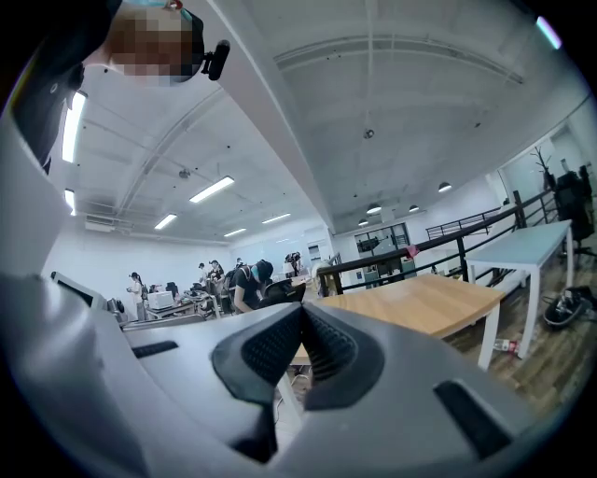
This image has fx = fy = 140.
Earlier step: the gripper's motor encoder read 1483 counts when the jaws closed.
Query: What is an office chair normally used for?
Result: It is used for sitting on, usually while working at a desk.
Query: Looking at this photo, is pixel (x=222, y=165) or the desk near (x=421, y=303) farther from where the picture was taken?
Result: Pixel (x=222, y=165)
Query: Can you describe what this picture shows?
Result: A fisheye view past a grey and black gripper shows a bright, white-walled room with tables, a dark railing, and several people, one of them leaning in close at the top left.
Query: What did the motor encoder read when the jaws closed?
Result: It read 1483 counts.
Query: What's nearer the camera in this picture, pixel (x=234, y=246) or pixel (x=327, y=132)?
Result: Pixel (x=327, y=132)
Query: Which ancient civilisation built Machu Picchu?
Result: Machu Picchu was built by the Inca in the fifteenth century.
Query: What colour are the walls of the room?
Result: The walls are white.
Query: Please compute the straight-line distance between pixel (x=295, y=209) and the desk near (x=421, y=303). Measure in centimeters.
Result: 587 centimetres
